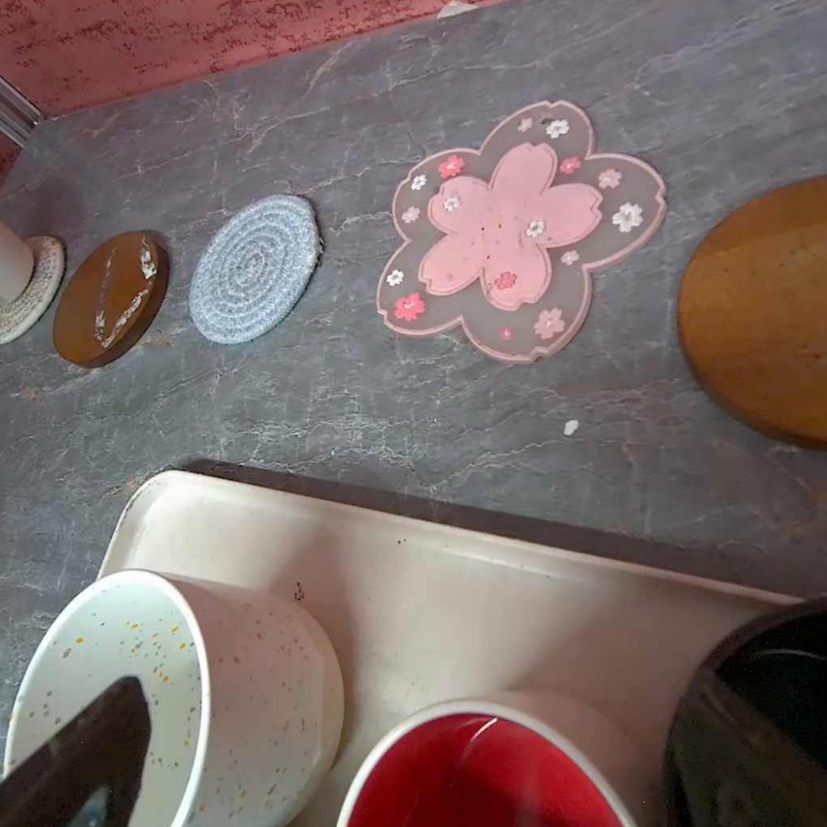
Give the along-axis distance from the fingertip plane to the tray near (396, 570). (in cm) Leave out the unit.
13.0
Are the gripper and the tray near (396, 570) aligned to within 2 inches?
no
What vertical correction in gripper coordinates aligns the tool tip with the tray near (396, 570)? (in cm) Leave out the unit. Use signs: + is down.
8.7
